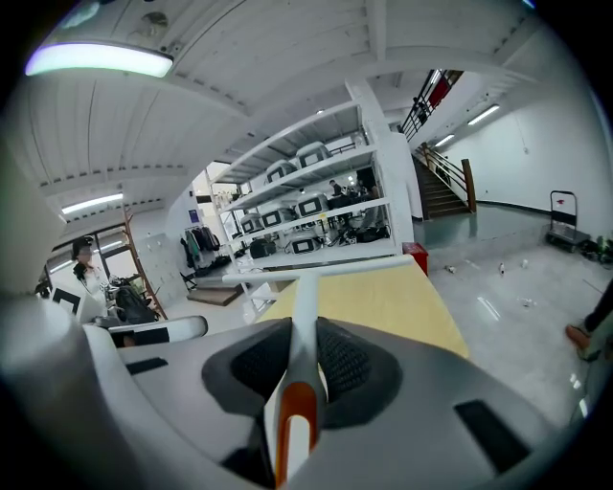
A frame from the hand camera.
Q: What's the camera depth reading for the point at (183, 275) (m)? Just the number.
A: 3.49
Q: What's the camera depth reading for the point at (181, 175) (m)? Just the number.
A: 2.36
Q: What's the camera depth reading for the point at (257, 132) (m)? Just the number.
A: 4.88
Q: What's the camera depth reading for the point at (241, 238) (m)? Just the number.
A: 1.69
